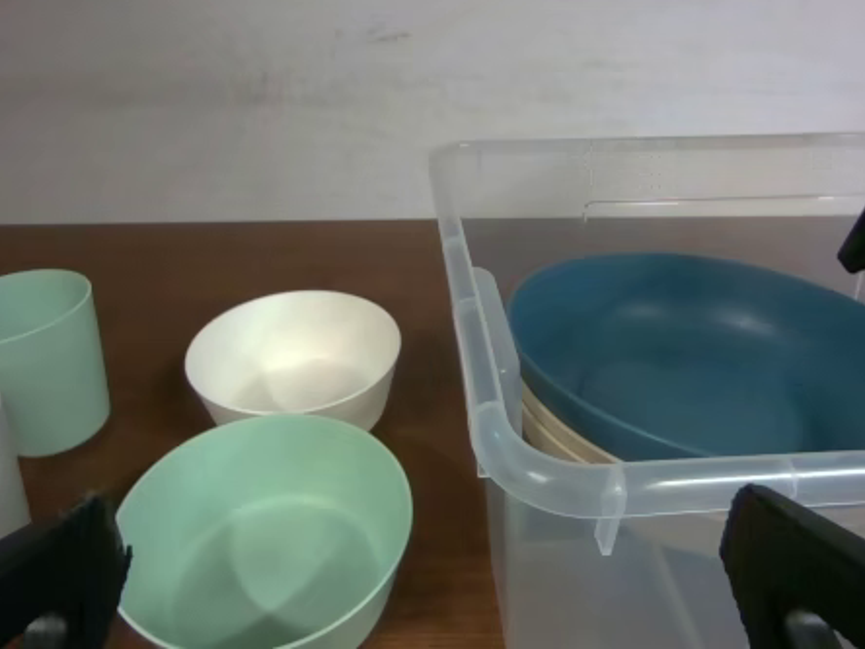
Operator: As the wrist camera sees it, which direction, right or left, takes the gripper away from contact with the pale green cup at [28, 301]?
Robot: right
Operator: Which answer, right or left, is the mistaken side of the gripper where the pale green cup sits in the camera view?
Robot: right
